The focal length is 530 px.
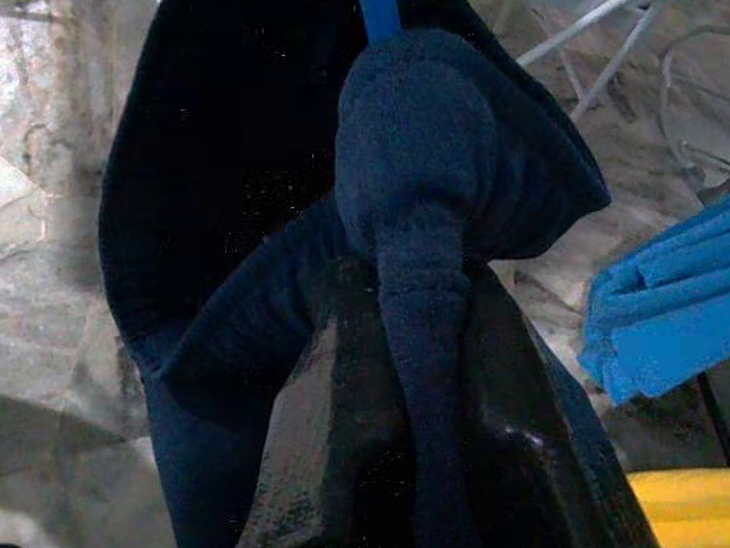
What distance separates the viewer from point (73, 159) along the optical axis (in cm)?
83.5

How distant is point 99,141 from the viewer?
2.833ft

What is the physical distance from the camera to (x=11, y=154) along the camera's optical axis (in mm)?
806

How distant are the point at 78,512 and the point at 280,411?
2.448ft

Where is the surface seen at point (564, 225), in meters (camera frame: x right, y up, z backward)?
(0.043, 0.010, -0.113)

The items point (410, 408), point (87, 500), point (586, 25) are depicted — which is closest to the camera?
point (410, 408)

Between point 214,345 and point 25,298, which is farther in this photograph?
point 25,298

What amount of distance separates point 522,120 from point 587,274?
1123 mm

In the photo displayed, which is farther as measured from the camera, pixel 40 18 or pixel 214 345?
pixel 40 18

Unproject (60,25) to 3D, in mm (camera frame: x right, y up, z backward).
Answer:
(-545, 444, -925)

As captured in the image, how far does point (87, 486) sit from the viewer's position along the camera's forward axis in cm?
67.2

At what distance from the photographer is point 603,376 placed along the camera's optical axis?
3.095 feet

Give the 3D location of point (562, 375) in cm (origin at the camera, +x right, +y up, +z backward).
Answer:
(2.4, -1.3, -6.4)

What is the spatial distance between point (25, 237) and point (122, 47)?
41.2 centimetres

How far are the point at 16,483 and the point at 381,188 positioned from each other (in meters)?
0.77

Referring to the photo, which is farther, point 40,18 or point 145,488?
point 40,18

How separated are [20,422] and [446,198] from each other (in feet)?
2.55

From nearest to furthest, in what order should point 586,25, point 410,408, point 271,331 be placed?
1. point 410,408
2. point 271,331
3. point 586,25

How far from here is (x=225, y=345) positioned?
11.9 centimetres

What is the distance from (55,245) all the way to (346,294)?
83.7cm

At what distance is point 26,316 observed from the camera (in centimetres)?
72.2

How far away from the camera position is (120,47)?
3.114 ft

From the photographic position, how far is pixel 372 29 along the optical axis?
0.304ft
